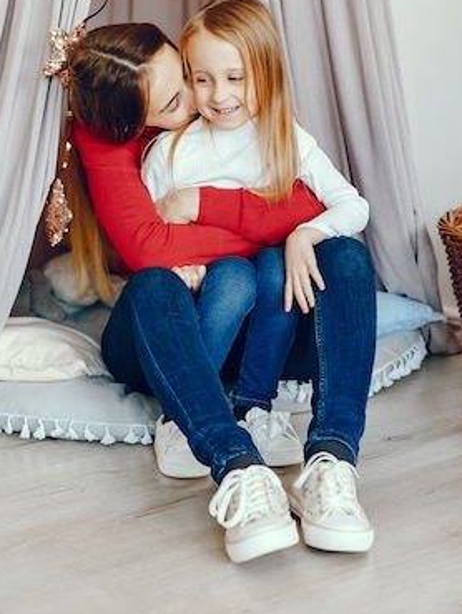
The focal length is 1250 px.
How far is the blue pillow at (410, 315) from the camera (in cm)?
265.2
